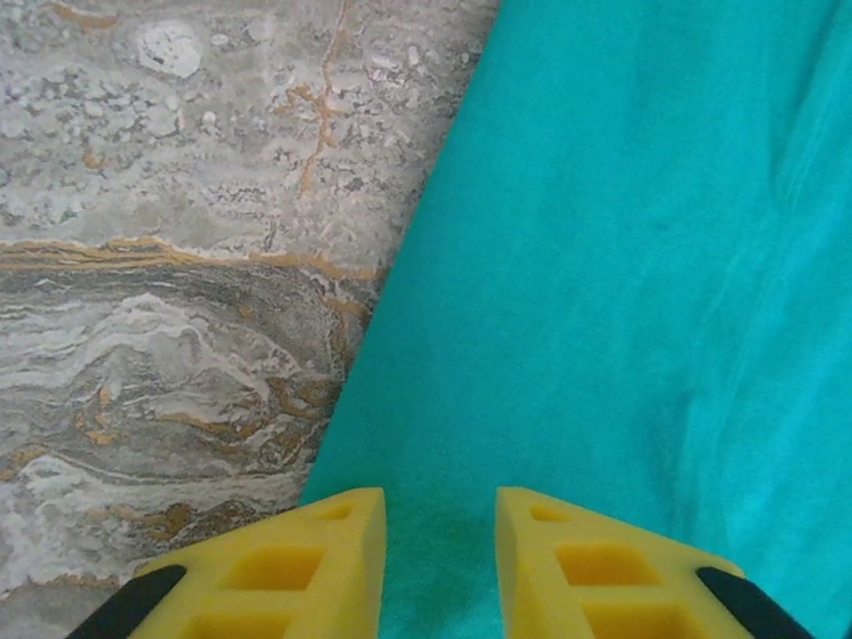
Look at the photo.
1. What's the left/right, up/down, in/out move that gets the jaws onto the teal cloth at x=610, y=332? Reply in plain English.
Roughly 1.4 inches right, 0.9 inches up and 1.2 inches forward.
